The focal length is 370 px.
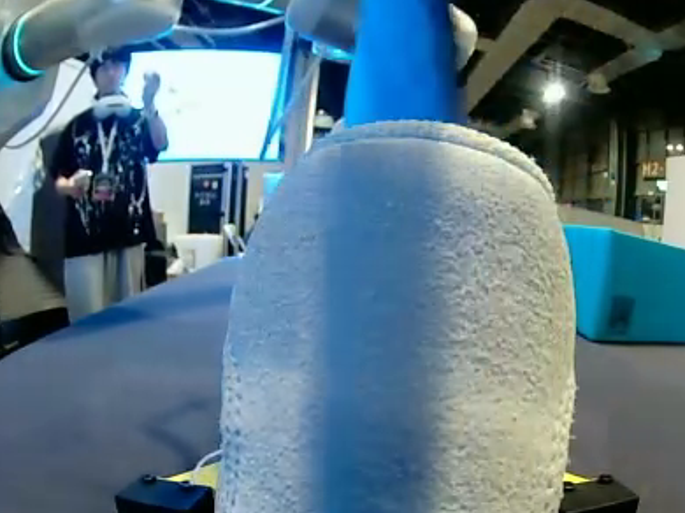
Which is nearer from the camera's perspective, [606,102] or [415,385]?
[415,385]

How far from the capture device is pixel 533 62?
17.007ft

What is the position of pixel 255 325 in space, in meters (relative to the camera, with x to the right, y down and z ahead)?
(-0.017, 0.013, 0.070)

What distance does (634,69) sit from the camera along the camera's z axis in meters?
3.976

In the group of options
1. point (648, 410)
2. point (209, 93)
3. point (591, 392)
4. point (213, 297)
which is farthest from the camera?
point (209, 93)

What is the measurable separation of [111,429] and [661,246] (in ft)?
1.923

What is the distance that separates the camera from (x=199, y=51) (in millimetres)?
1729

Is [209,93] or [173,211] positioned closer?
[209,93]

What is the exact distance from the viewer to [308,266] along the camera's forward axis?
0.228 ft

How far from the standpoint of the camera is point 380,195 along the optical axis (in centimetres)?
7.1

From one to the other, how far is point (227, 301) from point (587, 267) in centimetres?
48.5

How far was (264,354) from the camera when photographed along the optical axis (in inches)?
2.63

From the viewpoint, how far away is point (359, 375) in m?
0.059

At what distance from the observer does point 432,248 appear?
0.066 m

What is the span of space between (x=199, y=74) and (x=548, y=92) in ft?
20.964

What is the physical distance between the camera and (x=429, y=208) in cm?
6.8

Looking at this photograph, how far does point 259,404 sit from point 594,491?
8.6 centimetres

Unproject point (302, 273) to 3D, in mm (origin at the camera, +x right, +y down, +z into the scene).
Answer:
(-7, 3, 69)

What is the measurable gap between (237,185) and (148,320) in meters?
4.214

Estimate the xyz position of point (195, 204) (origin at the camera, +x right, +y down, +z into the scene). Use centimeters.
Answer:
(-184.1, -70.2, 439.4)

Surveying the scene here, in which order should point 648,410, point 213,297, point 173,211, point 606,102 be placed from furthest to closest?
point 606,102, point 173,211, point 213,297, point 648,410

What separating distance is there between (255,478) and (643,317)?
1.651ft

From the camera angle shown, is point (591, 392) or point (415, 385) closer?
point (415, 385)
